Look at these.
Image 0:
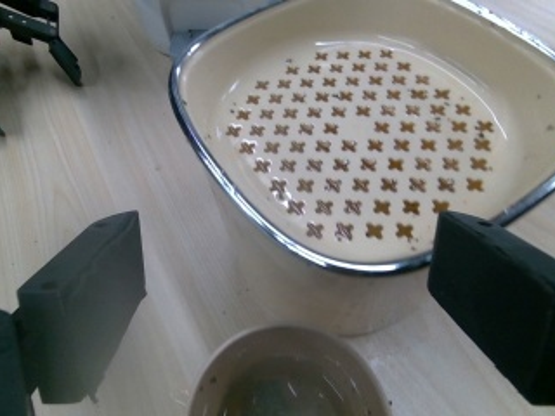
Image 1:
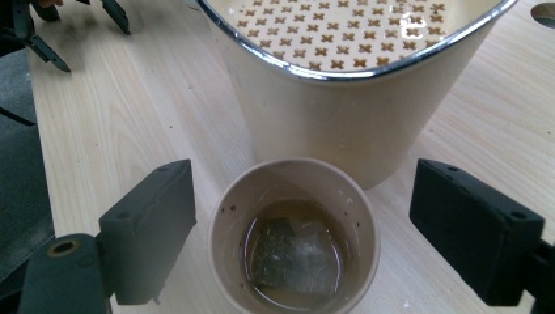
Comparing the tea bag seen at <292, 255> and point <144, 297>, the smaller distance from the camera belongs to point <144, 297>.
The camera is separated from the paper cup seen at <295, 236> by 6.2 in.
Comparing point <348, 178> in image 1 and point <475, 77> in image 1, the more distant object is point <475, 77> in image 1.
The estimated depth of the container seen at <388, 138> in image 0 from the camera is 6.6 in.
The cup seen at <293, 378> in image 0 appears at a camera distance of 6.8 in.
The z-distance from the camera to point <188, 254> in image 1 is 8.0 in.
